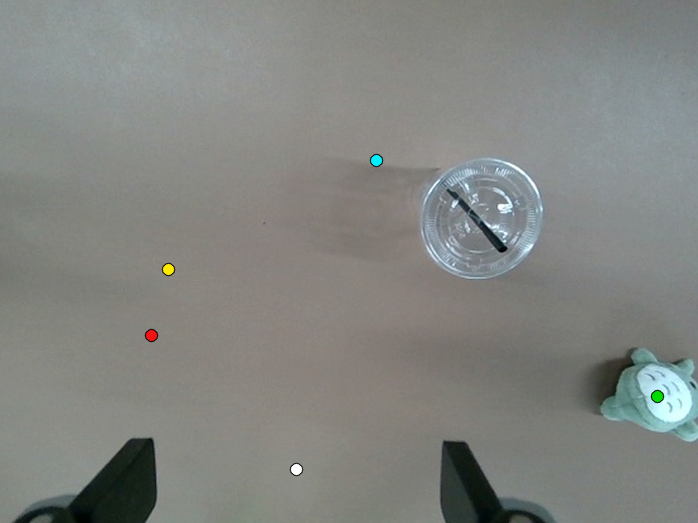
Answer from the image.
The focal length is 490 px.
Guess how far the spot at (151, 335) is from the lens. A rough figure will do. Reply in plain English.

About 57 centimetres.

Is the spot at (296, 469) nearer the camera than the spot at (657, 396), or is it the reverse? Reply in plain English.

the spot at (657, 396)

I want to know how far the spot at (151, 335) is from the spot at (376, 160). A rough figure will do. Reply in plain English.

Somewhere around 33 centimetres.

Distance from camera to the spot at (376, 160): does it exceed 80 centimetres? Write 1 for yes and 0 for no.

0

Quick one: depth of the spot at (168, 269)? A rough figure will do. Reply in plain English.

About 55 centimetres from the camera.

